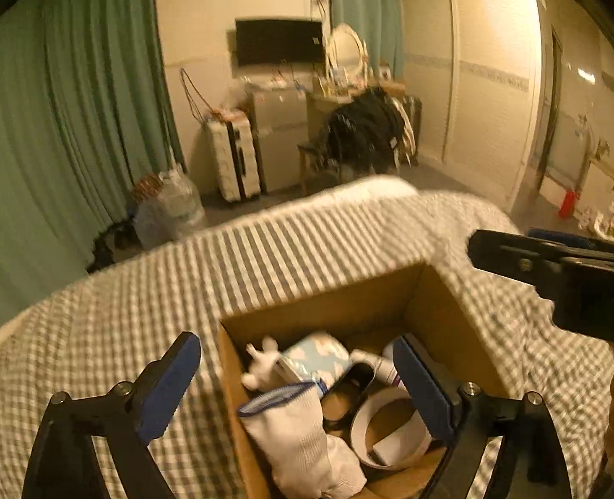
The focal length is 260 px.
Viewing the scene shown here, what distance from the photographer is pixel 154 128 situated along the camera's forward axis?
5.374 ft

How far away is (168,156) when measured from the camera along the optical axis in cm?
182.5

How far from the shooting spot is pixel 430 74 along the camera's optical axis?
191.2 cm

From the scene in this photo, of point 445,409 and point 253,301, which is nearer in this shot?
point 445,409

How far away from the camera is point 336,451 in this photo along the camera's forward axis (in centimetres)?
16.4

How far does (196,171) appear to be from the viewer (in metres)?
1.958

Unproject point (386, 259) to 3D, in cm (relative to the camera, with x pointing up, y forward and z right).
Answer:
(-1.6, 40.6, 13.0)

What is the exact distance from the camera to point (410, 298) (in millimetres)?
289

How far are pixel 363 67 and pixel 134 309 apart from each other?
8.442 feet

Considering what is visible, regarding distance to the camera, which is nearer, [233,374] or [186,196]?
[233,374]

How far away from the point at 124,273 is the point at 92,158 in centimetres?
189.0

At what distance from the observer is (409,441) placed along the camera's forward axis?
0.178m

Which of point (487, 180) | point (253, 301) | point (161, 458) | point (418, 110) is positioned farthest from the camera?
point (418, 110)

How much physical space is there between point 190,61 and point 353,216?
1.919 meters

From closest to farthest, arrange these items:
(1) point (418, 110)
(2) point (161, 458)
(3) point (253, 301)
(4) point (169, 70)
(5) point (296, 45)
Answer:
(2) point (161, 458) < (3) point (253, 301) < (4) point (169, 70) < (5) point (296, 45) < (1) point (418, 110)

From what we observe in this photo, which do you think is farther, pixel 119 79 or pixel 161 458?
pixel 119 79

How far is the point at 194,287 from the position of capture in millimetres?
355

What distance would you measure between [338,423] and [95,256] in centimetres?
196.9

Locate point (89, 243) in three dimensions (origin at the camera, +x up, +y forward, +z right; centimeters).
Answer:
(7.6, 144.6, -163.5)

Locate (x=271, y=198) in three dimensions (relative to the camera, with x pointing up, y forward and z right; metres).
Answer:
(0.387, 1.921, -0.266)

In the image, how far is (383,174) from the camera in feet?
4.431

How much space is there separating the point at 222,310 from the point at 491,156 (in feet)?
7.948

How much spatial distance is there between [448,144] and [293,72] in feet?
5.232
